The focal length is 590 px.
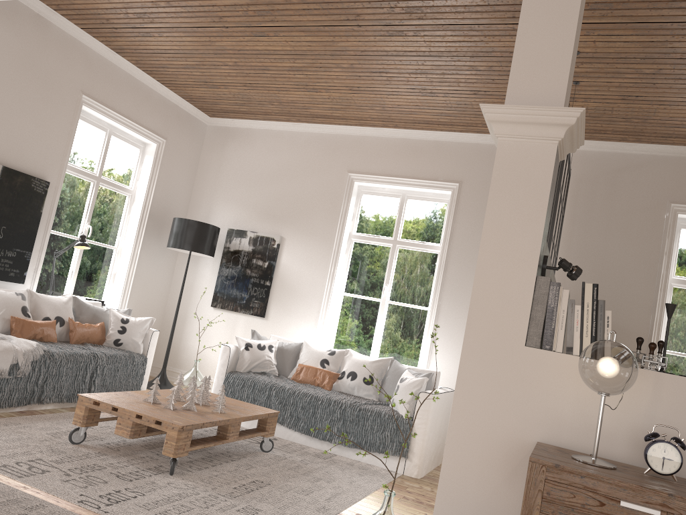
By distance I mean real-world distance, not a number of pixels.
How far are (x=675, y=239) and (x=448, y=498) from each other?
13.5 ft

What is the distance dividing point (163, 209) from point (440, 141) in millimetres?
3118

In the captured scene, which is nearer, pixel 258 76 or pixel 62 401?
pixel 62 401

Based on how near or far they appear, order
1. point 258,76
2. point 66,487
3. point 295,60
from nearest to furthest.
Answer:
point 66,487, point 295,60, point 258,76

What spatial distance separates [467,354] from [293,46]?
3289 mm

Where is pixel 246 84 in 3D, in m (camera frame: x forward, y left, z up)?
(5.76, 0.93, 1.67)

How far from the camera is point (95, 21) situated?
16.4 ft

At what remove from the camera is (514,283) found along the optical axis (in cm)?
229

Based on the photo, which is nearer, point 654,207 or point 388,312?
point 654,207

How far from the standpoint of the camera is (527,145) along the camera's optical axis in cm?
236

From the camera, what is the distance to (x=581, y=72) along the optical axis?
4230mm

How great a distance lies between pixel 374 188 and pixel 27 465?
430 cm

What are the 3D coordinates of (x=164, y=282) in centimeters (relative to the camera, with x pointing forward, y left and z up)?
(683, 205, -29)

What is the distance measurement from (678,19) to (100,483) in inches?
159

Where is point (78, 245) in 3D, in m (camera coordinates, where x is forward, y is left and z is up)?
(5.32, 2.37, 0.11)

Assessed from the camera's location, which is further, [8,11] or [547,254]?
[8,11]

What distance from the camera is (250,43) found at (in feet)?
15.9

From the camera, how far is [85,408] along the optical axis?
3.54 metres

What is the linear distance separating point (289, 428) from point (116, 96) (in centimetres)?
357

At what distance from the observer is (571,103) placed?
4.76 metres

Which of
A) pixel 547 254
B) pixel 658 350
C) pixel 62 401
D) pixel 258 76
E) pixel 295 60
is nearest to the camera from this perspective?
pixel 658 350

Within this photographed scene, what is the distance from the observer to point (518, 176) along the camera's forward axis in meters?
2.35

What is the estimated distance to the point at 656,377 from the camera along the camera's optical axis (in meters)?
2.06
